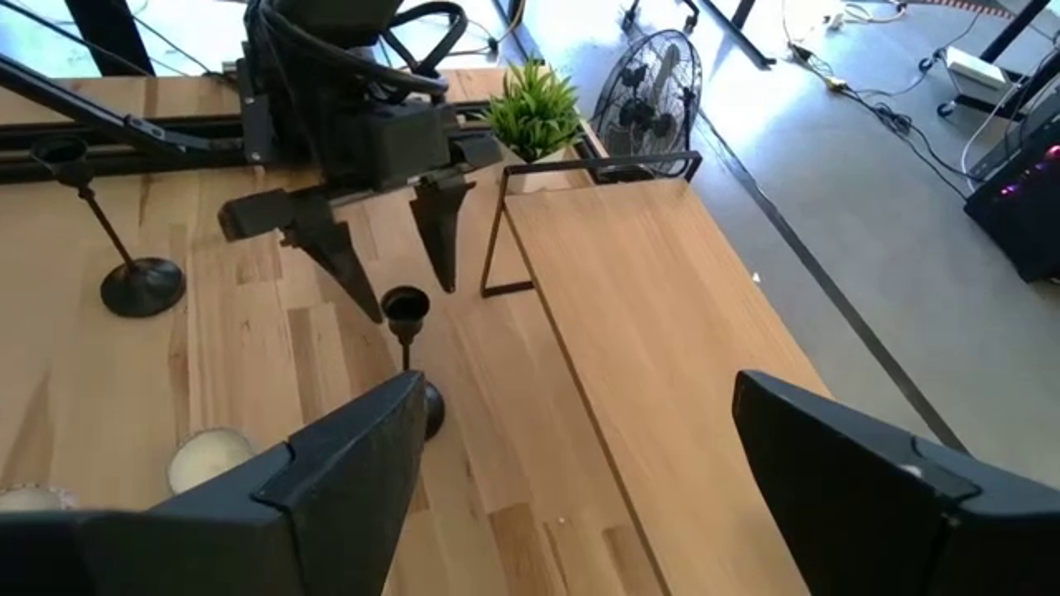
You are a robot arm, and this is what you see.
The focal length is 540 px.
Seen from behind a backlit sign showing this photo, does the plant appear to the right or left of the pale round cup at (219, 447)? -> Left.
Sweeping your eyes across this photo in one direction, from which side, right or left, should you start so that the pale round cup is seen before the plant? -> Left.
